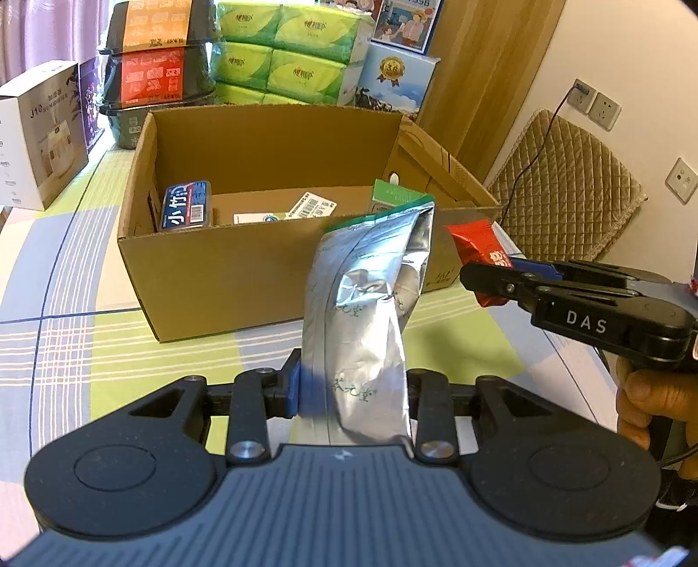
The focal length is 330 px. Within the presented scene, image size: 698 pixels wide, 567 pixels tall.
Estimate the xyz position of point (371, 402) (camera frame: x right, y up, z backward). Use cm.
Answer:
(0.8, -3.8, -9.4)

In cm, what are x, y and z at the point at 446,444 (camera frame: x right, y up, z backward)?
(2.2, -3.6, -6.1)

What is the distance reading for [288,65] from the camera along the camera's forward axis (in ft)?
1.43

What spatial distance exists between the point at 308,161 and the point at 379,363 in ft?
1.21

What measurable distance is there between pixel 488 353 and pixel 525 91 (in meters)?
0.91

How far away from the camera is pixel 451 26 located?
0.57m

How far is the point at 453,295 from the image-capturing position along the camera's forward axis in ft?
1.27

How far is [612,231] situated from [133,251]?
93.7 centimetres

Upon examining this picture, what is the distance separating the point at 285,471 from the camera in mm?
54

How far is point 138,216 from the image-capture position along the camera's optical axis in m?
0.21

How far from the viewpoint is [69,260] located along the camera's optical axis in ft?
0.90

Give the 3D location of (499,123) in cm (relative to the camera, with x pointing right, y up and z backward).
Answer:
(49.1, 49.1, -87.2)

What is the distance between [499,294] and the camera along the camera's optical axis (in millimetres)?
180

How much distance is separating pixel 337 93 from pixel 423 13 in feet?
0.82

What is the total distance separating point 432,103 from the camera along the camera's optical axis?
73.4cm

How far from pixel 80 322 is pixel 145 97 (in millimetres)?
341

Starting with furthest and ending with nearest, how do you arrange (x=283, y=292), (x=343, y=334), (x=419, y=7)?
(x=419, y=7) → (x=283, y=292) → (x=343, y=334)

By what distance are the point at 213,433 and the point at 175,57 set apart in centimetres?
49.1

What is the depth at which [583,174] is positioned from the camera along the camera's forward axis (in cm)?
67.5

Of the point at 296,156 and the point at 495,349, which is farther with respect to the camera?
the point at 296,156

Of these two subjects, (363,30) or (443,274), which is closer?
(443,274)

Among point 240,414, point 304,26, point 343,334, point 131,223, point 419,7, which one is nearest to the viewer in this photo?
point 240,414

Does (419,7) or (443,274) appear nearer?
(443,274)
